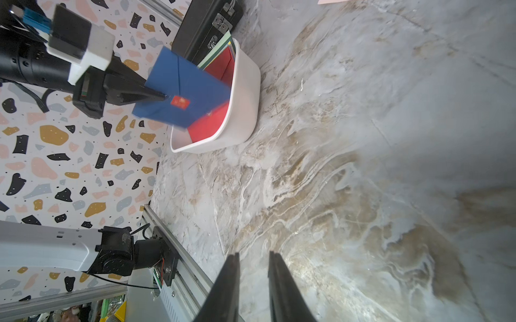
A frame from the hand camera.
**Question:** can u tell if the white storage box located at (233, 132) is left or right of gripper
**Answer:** left

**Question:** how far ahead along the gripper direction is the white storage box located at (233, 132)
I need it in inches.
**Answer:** 7.8

